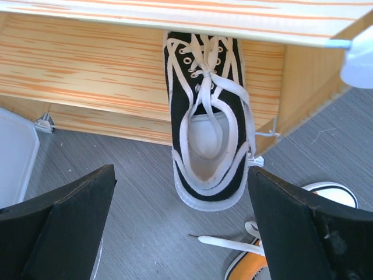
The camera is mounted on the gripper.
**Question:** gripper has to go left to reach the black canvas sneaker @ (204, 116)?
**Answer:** no

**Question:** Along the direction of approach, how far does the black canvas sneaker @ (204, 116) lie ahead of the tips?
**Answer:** 7.4 centimeters

